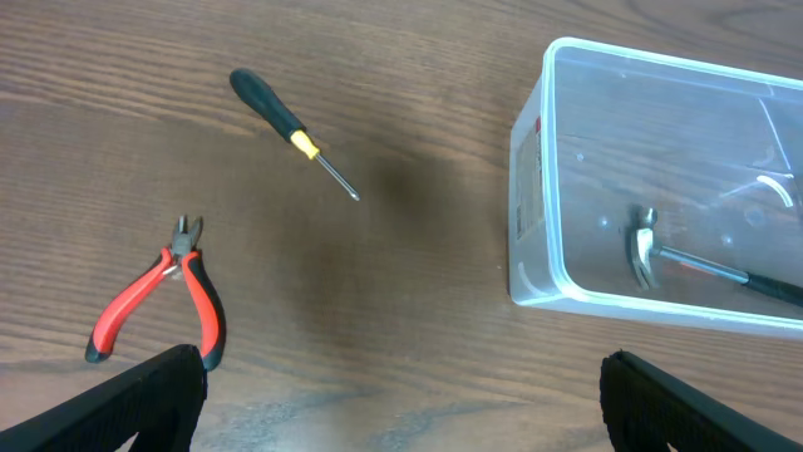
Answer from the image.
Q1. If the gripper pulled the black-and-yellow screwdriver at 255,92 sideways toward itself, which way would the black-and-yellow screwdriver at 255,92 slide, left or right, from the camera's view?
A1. right

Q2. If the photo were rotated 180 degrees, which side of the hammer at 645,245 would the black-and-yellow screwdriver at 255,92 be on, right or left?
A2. right

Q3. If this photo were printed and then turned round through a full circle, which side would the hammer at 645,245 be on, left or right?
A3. right

